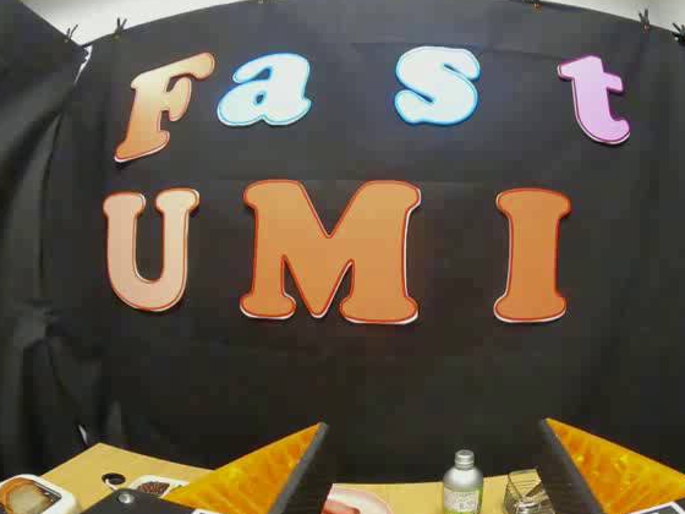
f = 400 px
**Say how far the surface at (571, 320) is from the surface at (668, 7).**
~1298 mm

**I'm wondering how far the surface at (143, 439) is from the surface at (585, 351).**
It comes to 1130 mm.

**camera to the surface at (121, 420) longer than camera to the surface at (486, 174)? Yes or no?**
yes

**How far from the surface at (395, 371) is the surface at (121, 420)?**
They're about 805 mm apart.

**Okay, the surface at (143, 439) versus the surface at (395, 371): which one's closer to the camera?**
The surface at (395, 371).

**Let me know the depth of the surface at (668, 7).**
About 753 mm from the camera.

